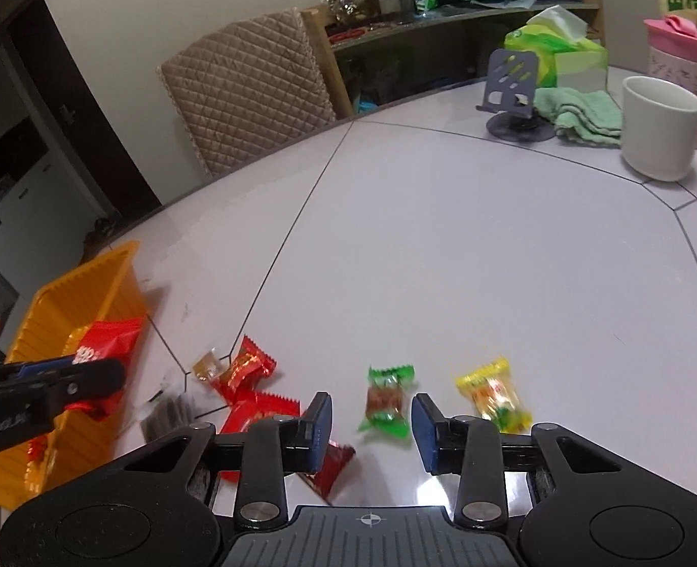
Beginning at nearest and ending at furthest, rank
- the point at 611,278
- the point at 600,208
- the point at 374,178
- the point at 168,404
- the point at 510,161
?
the point at 611,278, the point at 168,404, the point at 600,208, the point at 510,161, the point at 374,178

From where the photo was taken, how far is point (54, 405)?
0.405 ft

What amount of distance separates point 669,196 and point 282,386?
0.378 meters

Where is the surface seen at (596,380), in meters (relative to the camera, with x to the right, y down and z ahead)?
(0.146, 0.055, 0.183)

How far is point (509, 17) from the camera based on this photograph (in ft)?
2.773

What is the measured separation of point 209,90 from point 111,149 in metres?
2.168

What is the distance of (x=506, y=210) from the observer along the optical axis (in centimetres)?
30.1

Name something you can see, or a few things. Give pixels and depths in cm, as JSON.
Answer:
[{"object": "tray", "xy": [72, 305], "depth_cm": 37.9}, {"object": "grey phone stand", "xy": [513, 92], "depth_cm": 34.2}, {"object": "yellow-wrapped candy", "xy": [496, 392], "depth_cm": 18.9}, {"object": "held packet", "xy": [103, 346], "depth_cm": 18.1}, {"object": "green-wrapped candy", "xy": [387, 402], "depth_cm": 20.3}, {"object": "dark packet", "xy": [169, 412], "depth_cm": 23.8}]

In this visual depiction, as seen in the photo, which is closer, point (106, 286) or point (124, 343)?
point (124, 343)

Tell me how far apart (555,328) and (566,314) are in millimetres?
14

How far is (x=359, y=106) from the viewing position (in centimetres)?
99.6

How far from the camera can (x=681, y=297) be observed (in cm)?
19.1

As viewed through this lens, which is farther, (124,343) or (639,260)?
(639,260)

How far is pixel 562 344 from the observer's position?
0.677 feet

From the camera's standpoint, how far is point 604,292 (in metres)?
0.218

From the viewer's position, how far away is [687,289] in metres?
0.192

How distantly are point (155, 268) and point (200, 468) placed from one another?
414 millimetres

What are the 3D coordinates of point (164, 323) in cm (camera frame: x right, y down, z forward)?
(-18.5, 3.7, 34.6)
